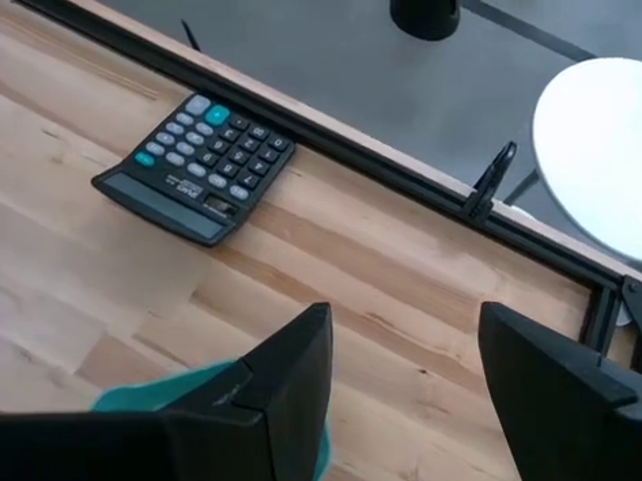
- From this vantage point, how far off is the dark calculator at (196, 167)?
- ~0.392m.
- Side offset from my fingertips to the dark calculator at (196, 167)?
- 0.166m to the left.
